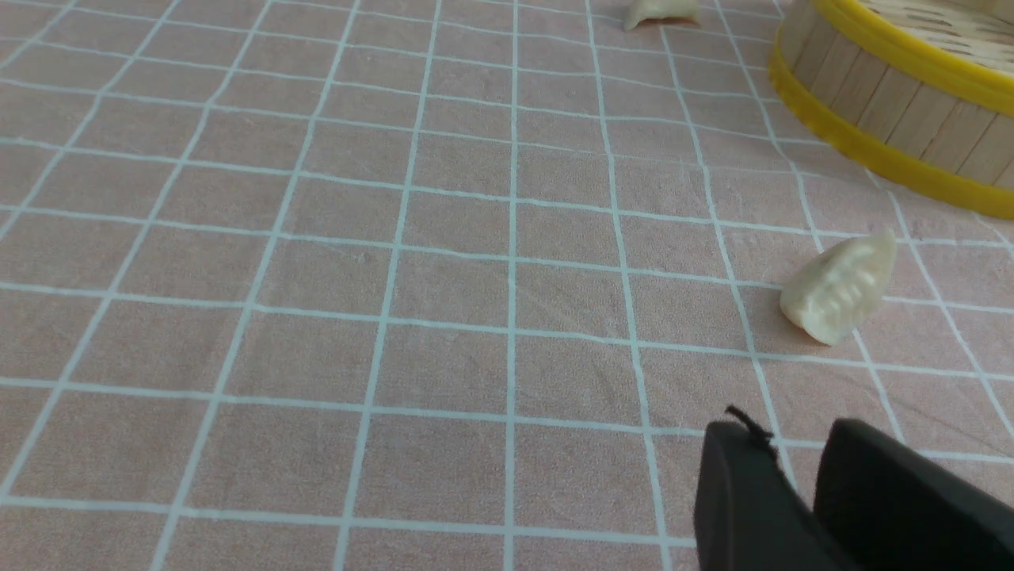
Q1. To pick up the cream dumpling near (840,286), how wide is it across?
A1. 32mm

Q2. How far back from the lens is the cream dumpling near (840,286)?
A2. 304mm

